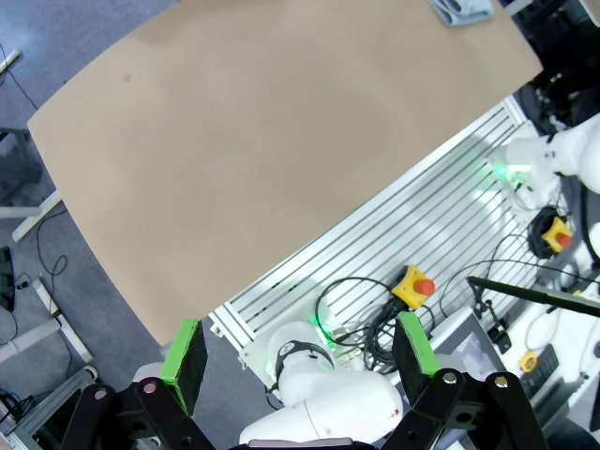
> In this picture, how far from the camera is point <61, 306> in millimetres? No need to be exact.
1430 mm
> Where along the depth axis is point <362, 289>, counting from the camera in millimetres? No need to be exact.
811 mm
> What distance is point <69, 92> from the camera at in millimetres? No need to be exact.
584 mm
